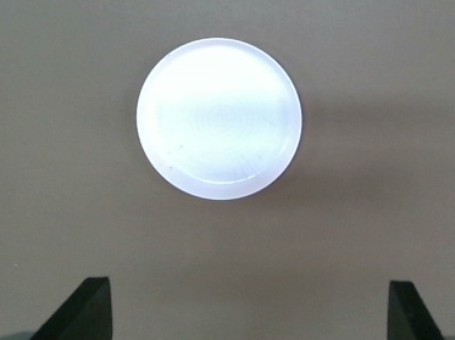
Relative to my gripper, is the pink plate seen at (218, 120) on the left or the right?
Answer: left
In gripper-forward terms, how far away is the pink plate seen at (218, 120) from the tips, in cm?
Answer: 38.6cm
